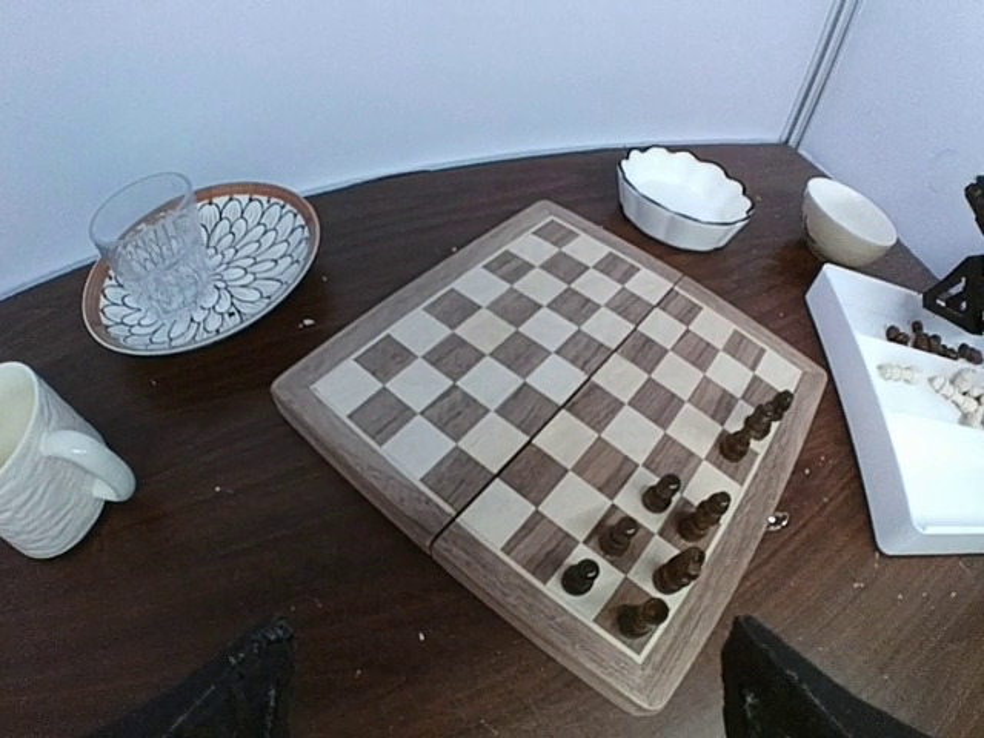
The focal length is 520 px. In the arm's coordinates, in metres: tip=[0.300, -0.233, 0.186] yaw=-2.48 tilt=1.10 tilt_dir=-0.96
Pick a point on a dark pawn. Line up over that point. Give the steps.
Dark pawn: at (637, 618)
Spot straight below the gripper: (474, 702)
Offset right in the image ≈ 0.072 m
Offset up in the image ≈ 0.035 m
Image right, in the arm's axes = (cos(yaw), sin(yaw)) = (cos(-2.48), sin(-2.48)) = (-0.789, -0.614)
Image up, in the arm's axes = (-sin(yaw), cos(yaw)) = (0.614, -0.789)
Move = offset right × image right + offset up × image up = 0.072 × (-0.789, -0.614) + 0.035 × (0.614, -0.789) = (-0.035, -0.072) m
Target = tip + move = (0.300, -0.233) + (-0.035, -0.072) = (0.265, -0.305) m
Distance to move = √((-0.035)² + (-0.072)²) = 0.080 m
Already lined up (within 0.02 m)? 0.080 ≥ 0.02, so no
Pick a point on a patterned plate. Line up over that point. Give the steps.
Patterned plate: at (262, 229)
Spot straight below the gripper: (474, 702)
Offset right in the image ≈ -0.205 m
Offset up in the image ≈ 0.342 m
Image right, in the arm's axes = (cos(yaw), sin(yaw)) = (cos(-2.48), sin(-2.48)) = (-0.789, -0.614)
Image up, in the arm's axes = (-sin(yaw), cos(yaw)) = (0.614, -0.789)
Move = offset right × image right + offset up × image up = -0.205 × (-0.789, -0.614) + 0.342 × (0.614, -0.789) = (0.372, -0.144) m
Target = tip + move = (0.300, -0.233) + (0.372, -0.144) = (0.672, -0.377) m
Distance to move = √(0.372² + (-0.144)²) = 0.399 m
Already lined up (within 0.02 m)? 0.399 ≥ 0.02, so no
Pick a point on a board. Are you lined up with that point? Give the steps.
Board: at (508, 406)
Spot straight below the gripper: (474, 702)
Offset right in the image ≈ 0.013 m
Offset up in the image ≈ 0.165 m
Image right, in the arm's axes = (cos(yaw), sin(yaw)) = (cos(-2.48), sin(-2.48)) = (-0.789, -0.614)
Image up, in the arm's axes = (-sin(yaw), cos(yaw)) = (0.614, -0.789)
Move = offset right × image right + offset up × image up = 0.013 × (-0.789, -0.614) + 0.165 × (0.614, -0.789) = (0.091, -0.138) m
Target = tip + move = (0.300, -0.233) + (0.091, -0.138) = (0.391, -0.371) m
Distance to move = √(0.091² + (-0.138)²) = 0.165 m
Lined up (within 0.02 m)? 0.165 ≥ 0.02, so no
